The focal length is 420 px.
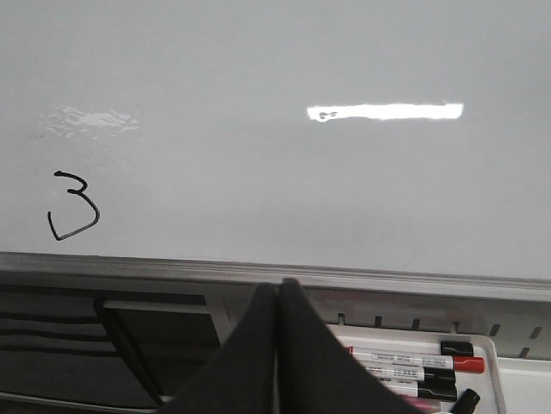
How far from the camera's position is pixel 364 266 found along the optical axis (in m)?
0.363

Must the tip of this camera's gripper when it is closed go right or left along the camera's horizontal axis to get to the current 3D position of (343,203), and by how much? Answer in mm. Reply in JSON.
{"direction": "right", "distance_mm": 53}

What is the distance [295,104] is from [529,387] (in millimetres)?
405

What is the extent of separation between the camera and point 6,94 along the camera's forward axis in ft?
1.279

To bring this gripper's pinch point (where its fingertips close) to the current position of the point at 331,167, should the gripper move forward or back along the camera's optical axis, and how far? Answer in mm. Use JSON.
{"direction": "forward", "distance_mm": 231}

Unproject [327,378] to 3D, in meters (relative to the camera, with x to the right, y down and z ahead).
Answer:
(0.008, 0.030, 0.070)

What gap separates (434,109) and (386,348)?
27.7 cm

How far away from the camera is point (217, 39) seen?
34.3 cm

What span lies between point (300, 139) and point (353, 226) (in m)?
0.086

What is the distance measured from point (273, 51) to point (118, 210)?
0.200 meters

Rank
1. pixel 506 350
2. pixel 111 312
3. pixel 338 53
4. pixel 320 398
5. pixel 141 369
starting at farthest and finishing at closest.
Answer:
pixel 141 369, pixel 111 312, pixel 506 350, pixel 338 53, pixel 320 398

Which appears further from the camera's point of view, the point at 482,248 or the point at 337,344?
the point at 482,248

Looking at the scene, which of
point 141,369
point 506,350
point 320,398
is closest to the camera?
point 320,398

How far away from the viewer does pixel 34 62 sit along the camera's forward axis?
1.243 ft

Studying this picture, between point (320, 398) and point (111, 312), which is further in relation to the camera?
point (111, 312)

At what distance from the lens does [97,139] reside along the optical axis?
0.382 metres

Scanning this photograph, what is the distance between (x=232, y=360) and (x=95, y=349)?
579 millimetres

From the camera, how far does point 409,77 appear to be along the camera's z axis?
323mm

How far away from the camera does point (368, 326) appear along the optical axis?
484mm

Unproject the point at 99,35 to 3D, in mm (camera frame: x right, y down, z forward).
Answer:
(-153, -138, 362)

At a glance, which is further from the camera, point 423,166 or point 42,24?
point 42,24

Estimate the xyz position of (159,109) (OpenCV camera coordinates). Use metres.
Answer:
(-0.103, -0.077, 0.365)

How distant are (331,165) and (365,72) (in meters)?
0.077

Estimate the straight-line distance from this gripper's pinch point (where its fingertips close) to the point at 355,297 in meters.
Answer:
0.278

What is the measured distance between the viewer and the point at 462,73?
1.035 ft

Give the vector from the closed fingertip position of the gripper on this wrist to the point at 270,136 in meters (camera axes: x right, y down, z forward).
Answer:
(-0.008, -0.083, 0.235)

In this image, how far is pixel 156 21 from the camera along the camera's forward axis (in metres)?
0.349
